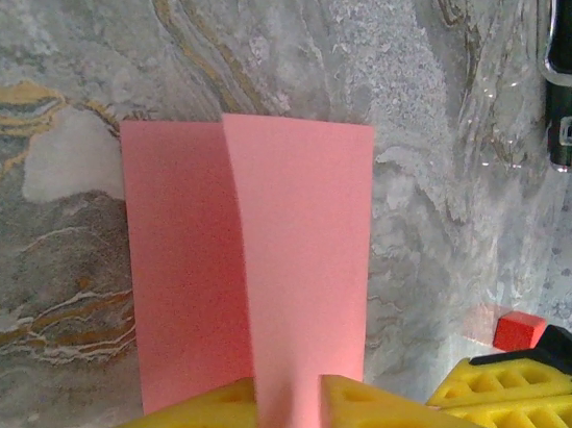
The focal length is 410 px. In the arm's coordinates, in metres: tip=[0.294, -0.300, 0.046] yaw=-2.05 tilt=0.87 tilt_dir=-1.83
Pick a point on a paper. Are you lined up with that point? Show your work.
Paper: at (327, 223)
Going straight down, the gripper lands at: (229, 364)
Error right in the image ≈ 0.047 m
Error up in the image ≈ 0.029 m
Image right, in the arm's axes = (cos(yaw), sin(yaw)) = (cos(-2.05), sin(-2.05)) = (-0.461, -0.887)
Image up, in the arm's axes = (-sin(yaw), cos(yaw)) = (0.887, -0.461)
Move = error right × image right + error up × image up = 0.047 × (-0.461, -0.887) + 0.029 × (0.887, -0.461) = (0.004, -0.055) m
New position = tip + move = (0.294, -0.300) + (0.004, -0.055) = (0.298, -0.355) m
Length of the move = √(0.004² + (-0.055)²) = 0.055 m
Lined up (within 0.02 m)? 0.055 ≥ 0.02, so no
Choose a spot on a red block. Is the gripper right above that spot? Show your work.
Red block: at (520, 329)
Going straight down, the gripper lands at: (229, 364)
Error right in the image ≈ 0.326 m
Error up in the image ≈ -0.116 m (as if seen from straight overhead; perspective puts the point's pixel above the landing spot)
Image right, in the arm's axes = (cos(yaw), sin(yaw)) = (cos(-2.05), sin(-2.05)) = (-0.461, -0.887)
Image up, in the arm's axes = (-sin(yaw), cos(yaw)) = (0.887, -0.461)
Move = error right × image right + error up × image up = 0.326 × (-0.461, -0.887) + (-0.116) × (0.887, -0.461) = (-0.253, -0.236) m
New position = tip + move = (0.294, -0.300) + (-0.253, -0.236) = (0.041, -0.536) m
Length of the move = √((-0.253)² + (-0.236)²) = 0.346 m
Lined up (within 0.02 m)? 0.346 ≥ 0.02, so no
